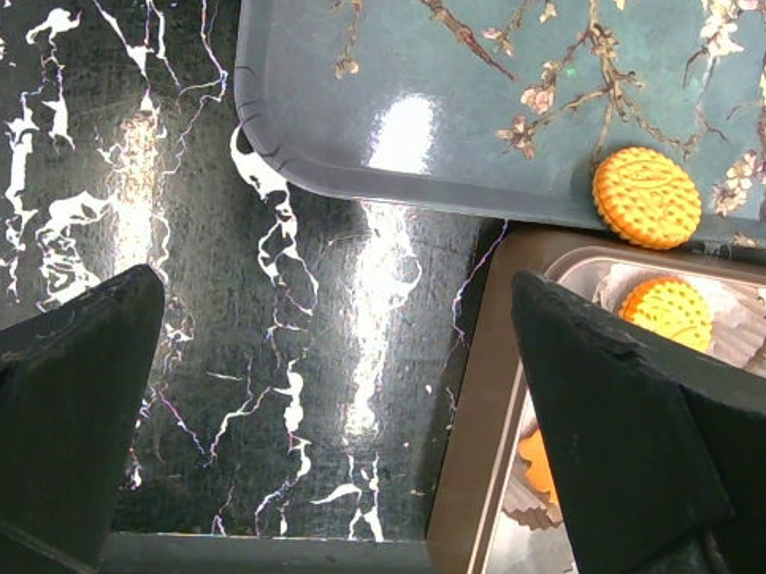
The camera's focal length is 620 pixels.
Question: Find the true width of the round orange cookie at pixel x=647, y=197.
Answer: 4.6 centimeters

Question: The round orange cookie at pixel x=647, y=197 is how far from the camera?
Answer: 26.1 centimeters

Question: Where along the depth axis is the tray at pixel x=463, y=34, counting from the camera?
Answer: 26.5 centimeters

Question: Determine the distance from the tray at pixel x=463, y=34 to the round orange cookie at pixel x=647, y=197.
Answer: 10.5 centimeters

